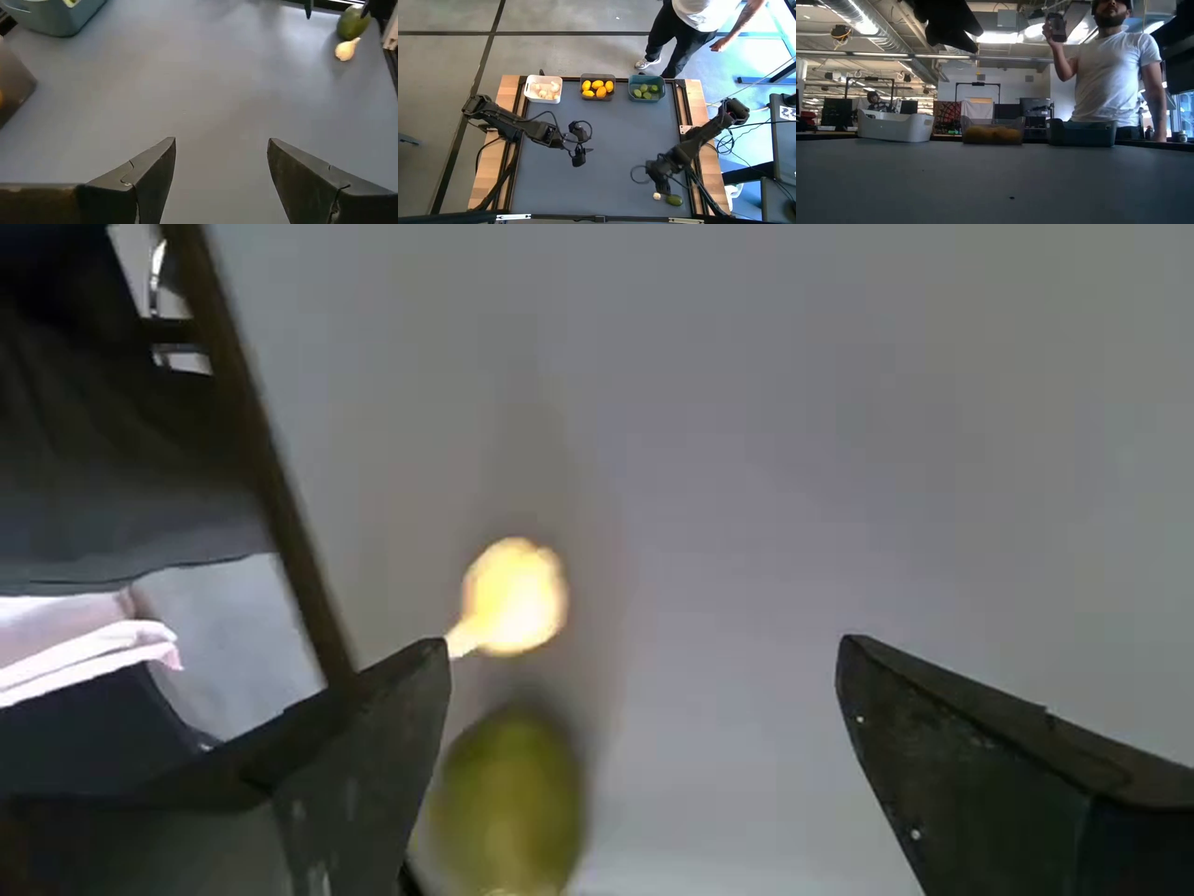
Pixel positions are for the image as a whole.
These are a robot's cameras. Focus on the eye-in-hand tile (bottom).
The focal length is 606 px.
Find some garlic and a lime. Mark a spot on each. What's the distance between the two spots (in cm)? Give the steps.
Garlic: at (509, 596), depth ≈ 20.6 cm
Lime: at (518, 794), depth ≈ 21.2 cm
Offset across the image ≈ 7.0 cm
Depth offset = 21.2 − 20.6 = 0.6 cm
Straight-line distance = √(offset across the image² + depth offset²) = √(7.0² + 0.6²) = 7.0 cm
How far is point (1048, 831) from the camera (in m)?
0.066
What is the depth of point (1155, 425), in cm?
13.4
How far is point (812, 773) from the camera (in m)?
0.197
